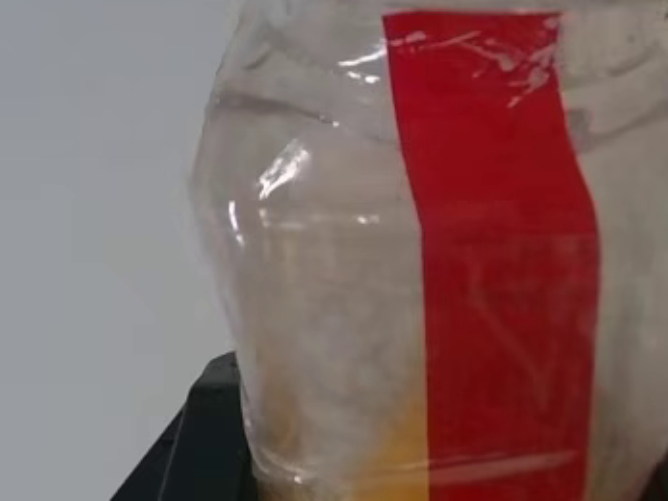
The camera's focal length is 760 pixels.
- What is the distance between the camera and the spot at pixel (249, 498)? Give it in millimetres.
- Around 64 millimeters.
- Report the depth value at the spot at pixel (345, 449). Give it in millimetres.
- Around 61 millimeters.
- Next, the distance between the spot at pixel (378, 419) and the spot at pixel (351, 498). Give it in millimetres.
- Around 8 millimeters.
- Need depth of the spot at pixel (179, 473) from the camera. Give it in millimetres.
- Around 64 millimeters.
